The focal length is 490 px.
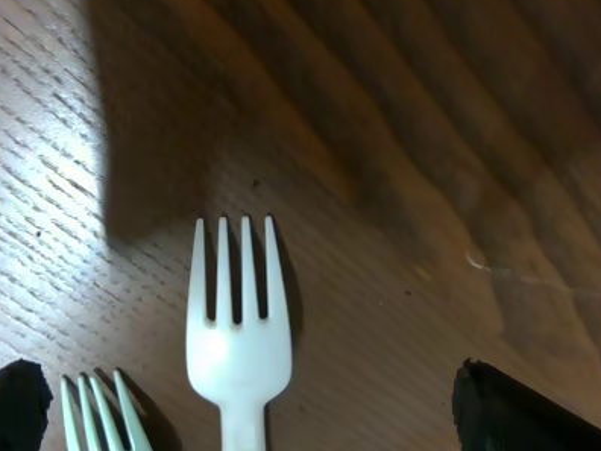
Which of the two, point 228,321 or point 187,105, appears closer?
point 187,105

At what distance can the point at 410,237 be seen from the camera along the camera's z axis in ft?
0.40

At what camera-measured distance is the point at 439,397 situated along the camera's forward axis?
0.15 metres

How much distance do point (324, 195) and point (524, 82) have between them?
4.7 cm

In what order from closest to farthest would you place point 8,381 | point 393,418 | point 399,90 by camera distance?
point 8,381
point 399,90
point 393,418

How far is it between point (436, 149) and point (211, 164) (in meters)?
0.05

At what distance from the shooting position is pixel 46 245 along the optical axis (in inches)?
4.35

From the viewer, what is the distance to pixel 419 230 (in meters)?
0.12

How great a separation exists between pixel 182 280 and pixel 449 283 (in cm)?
6.7

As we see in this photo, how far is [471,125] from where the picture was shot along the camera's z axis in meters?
0.11

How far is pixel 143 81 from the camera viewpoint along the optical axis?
0.10 m

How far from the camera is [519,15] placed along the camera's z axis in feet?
0.32

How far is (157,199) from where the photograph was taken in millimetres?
108

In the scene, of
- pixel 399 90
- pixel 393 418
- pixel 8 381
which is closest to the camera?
pixel 8 381

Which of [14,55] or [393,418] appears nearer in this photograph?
[14,55]

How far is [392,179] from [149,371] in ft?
0.27

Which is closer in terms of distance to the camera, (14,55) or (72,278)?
(14,55)

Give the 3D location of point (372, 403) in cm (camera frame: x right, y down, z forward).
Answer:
(2.1, 5.2, 14.9)

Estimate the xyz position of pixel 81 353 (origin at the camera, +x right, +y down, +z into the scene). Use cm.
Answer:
(-5.9, 3.4, 12.8)

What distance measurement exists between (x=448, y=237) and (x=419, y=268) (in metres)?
0.01

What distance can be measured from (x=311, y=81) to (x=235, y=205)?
3.2 centimetres

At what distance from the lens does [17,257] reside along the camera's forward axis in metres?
0.11

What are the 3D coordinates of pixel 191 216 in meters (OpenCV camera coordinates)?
(-0.025, -0.002, 0.111)
